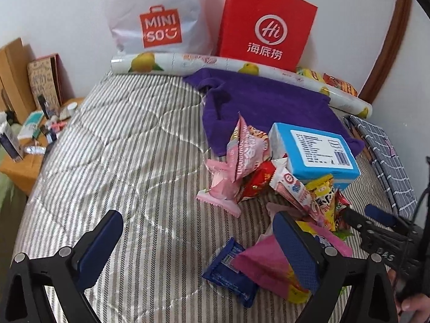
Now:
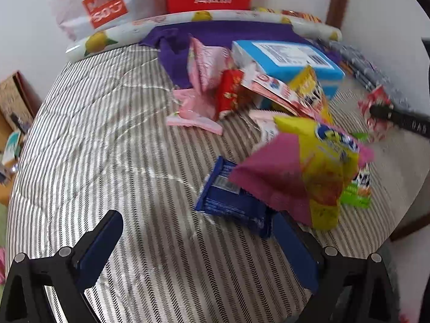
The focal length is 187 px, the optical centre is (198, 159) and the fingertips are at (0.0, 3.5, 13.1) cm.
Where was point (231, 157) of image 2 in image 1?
[241, 238]
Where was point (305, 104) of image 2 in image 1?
[315, 206]
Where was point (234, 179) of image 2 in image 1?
[238, 263]
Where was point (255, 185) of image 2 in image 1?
[251, 269]
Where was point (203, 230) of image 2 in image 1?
[203, 290]
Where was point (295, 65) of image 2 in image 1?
[319, 166]
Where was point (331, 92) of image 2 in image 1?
[343, 187]
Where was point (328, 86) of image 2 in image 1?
[342, 182]
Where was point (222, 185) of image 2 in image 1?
[228, 263]
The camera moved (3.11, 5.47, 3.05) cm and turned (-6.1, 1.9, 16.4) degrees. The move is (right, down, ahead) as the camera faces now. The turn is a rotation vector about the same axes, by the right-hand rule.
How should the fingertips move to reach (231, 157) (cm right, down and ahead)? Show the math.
In image 1: (241, 238)
Lens distortion: too large to triangulate
Depth by eye ≈ 17.7 cm
Right of the camera = (x - centre x) * depth / focal length = (231 - 198) * 17.7 / 187 = 3.1 cm
Down from the camera = (y - centre y) * depth / focal length = (157 - 159) * 17.7 / 187 = -0.2 cm
From the fingertips = (right, down, depth) - fingertips = (3.1, -0.2, 17.7) - (0.0, 3.5, 13.1) = (3.1, -3.7, 4.6) cm
Between the fingers? no
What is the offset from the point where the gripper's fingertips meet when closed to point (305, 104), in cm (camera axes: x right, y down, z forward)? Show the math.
In image 1: (315, 206)
Lens distortion: too large to triangulate
Depth by eye ≈ 16.4 cm
Right of the camera ≈ 11.1 cm
Down from the camera ≈ -5.7 cm
From the fingertips = (right, down, depth) - fingertips = (11.1, -5.7, 16.4) - (0.0, 3.5, 13.1) = (11.1, -9.2, 3.3) cm
Between the fingers? no
